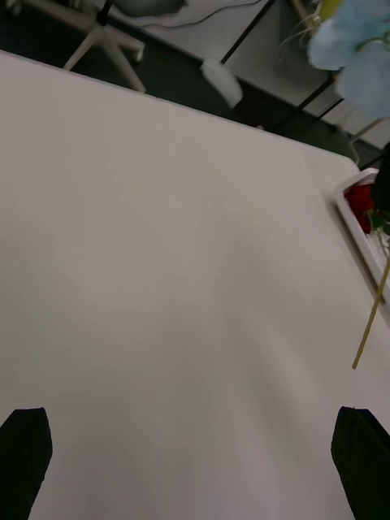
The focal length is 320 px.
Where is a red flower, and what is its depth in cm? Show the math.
Pixel: (359, 199)
Edges: (356, 185), (364, 232)
Size in the image = √((364 − 356)² + (232 − 185)²) = 48 px
Real size ≈ 12.6 cm
Depth = focal length × real size ÷ size in the image = 320 × 12.6 ÷ 48 = 84.0 cm
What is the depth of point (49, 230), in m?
0.348
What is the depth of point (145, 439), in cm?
31.9
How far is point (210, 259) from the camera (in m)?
0.483
